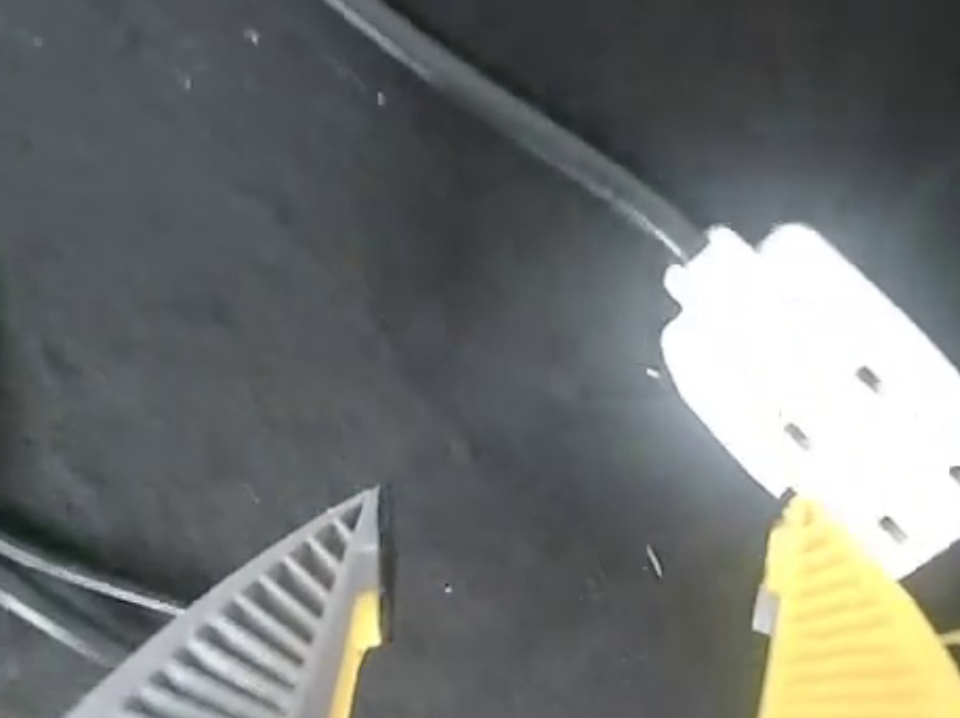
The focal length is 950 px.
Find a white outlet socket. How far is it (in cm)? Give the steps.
Pixel: (849, 399)
Endpoints: (752, 477), (910, 319)
Size in the image = sqrt((910 - 752)^2 + (477 - 319)^2) = 223 px
Physical size: about 3.3 cm
Depth = focal length * physical size / size in the image = 950 * 3.3 / 223 = 14.1 cm
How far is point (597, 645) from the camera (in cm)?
17.0
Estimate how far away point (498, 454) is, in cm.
15.1
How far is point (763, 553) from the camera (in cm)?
16.2
